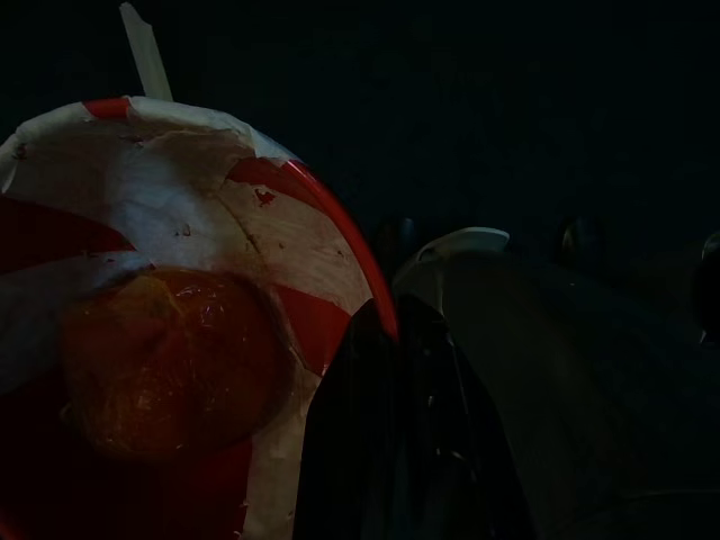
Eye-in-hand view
**For this image, determine the depth of the spot at 387,354. Report lengths in centimeters. Roughly is fine. Just the number.**
8

**the depth at the spot at 200,110? Report lengths in centimeters. Roughly is fine. Just the number.**
8

**How far is the spot at 390,336 to the spot at 200,110? Report lengths in centimeters. Roughly is fine. Just the number.**
5

**I'm wondering how far the spot at 501,95 is from the spot at 412,62. Report lengths in centimeters. Roughly is fine. Just the number.**
11

**Please give distance of the spot at 387,354 from the spot at 149,178. Report lengths in centimeters. Roughly is fine. Just the number.**
8

